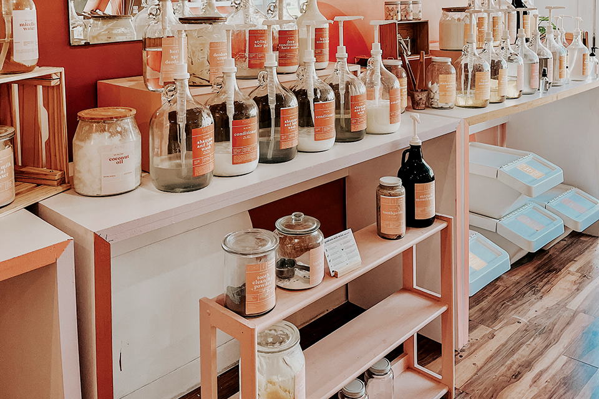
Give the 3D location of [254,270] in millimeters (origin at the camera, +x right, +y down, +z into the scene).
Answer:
(-103, 161, 1287)

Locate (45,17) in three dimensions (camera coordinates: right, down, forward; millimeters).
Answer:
(-671, -482, 1492)

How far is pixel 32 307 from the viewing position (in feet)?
3.92

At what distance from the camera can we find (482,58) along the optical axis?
88.2 inches

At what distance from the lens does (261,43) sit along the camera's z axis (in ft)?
5.18

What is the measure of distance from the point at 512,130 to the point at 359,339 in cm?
249

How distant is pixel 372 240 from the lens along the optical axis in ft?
5.91

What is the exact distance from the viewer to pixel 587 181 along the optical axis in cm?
355

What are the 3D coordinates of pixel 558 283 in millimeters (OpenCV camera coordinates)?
(1325, 433, 2896)

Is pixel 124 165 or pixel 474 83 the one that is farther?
pixel 474 83

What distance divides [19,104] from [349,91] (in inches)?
35.2

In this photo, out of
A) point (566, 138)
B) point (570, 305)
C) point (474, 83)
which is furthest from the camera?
point (566, 138)

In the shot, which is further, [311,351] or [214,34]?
[311,351]

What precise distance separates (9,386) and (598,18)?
3.99m

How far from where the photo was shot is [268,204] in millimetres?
2234

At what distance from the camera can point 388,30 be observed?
7.22 feet

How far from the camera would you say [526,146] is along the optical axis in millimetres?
3725

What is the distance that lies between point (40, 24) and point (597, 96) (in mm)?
3020

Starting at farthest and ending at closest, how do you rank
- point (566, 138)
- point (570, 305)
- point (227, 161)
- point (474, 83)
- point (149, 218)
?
point (566, 138)
point (570, 305)
point (474, 83)
point (227, 161)
point (149, 218)

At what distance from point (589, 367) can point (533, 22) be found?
166cm

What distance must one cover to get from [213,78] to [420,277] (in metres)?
1.28

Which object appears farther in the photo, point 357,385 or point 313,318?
point 313,318

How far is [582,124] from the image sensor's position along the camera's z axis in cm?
342
